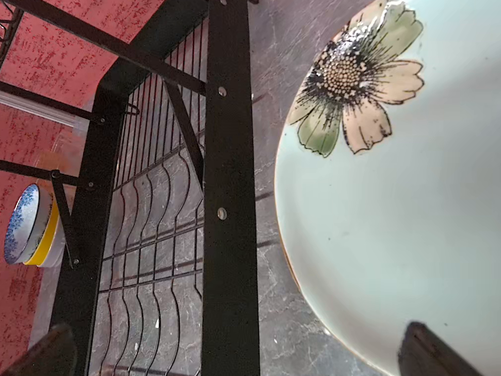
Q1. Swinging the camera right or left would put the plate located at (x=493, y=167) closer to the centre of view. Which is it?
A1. Right.

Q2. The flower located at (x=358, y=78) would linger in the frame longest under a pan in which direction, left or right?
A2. Right.

